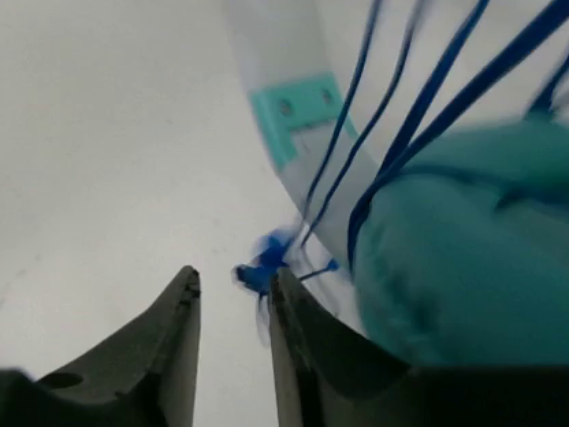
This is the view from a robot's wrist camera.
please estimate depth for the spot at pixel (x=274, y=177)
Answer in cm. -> The spot at pixel (x=274, y=177) sits about 32.1 centimeters away.
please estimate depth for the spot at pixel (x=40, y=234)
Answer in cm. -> The spot at pixel (x=40, y=234) sits about 40.8 centimeters away.
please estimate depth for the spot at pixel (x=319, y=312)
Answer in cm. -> The spot at pixel (x=319, y=312) sits about 10.7 centimeters away.
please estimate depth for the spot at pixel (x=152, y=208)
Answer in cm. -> The spot at pixel (x=152, y=208) sits about 36.0 centimeters away.
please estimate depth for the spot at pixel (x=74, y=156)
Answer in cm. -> The spot at pixel (x=74, y=156) sits about 40.4 centimeters away.
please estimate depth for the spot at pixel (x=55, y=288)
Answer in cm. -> The spot at pixel (x=55, y=288) sits about 39.1 centimeters away.
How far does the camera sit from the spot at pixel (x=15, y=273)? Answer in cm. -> Close to 41.4 centimeters.
